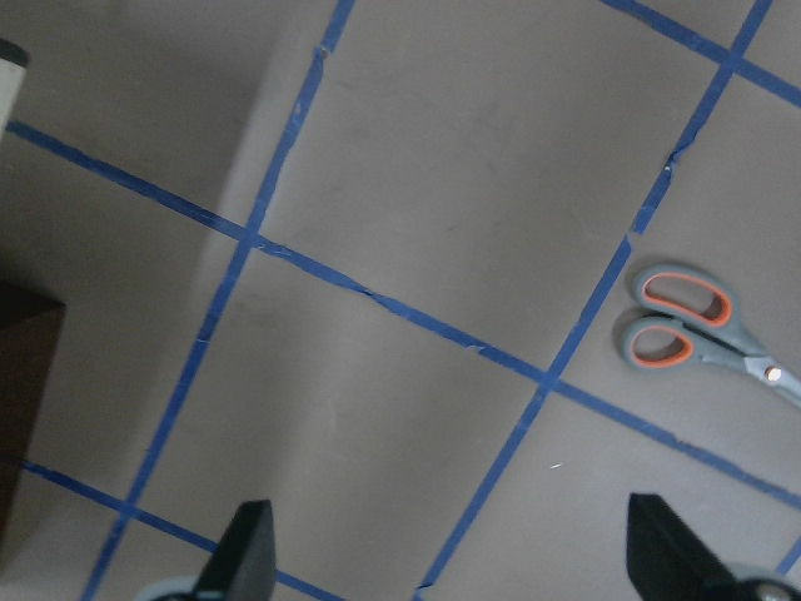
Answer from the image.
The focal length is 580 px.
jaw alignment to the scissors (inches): 7.9 right and 0.3 up
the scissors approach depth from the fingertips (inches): 9.8
